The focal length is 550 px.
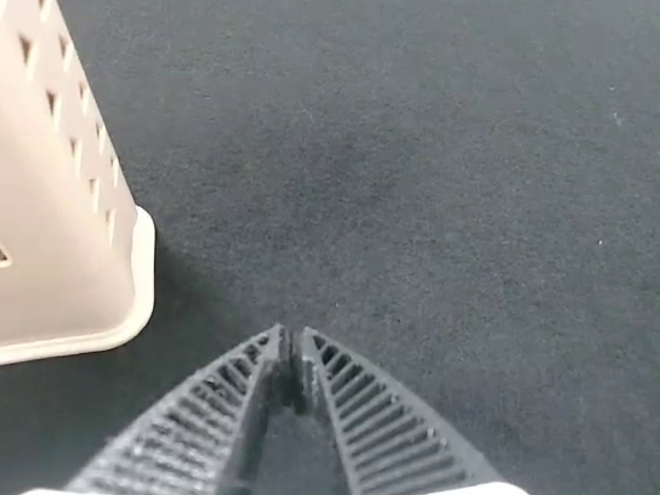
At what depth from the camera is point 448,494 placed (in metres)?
0.08

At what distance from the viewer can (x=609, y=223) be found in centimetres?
23.9

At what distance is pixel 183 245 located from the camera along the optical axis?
9.21 inches

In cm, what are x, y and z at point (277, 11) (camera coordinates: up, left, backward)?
(14.6, 3.3, -34.0)

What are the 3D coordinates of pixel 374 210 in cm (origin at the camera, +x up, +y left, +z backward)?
(1.6, -2.0, -24.4)

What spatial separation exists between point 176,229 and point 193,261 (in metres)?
0.02

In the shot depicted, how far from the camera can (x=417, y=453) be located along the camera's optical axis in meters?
0.09

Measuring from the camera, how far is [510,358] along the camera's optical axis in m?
0.20

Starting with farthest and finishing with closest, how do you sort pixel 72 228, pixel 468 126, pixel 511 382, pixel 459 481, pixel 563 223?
pixel 468 126 → pixel 563 223 → pixel 511 382 → pixel 72 228 → pixel 459 481

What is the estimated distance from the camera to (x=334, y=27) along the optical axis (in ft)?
1.08

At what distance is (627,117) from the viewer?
0.28 metres

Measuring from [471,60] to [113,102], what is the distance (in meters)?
0.20

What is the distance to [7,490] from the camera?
0.577ft

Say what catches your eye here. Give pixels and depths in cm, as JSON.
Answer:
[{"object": "basket", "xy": [39, 204], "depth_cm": 14.1}]

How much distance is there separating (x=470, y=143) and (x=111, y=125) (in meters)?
0.18

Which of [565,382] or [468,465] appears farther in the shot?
[565,382]

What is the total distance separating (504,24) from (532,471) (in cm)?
25.7

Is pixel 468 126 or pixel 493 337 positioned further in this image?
pixel 468 126
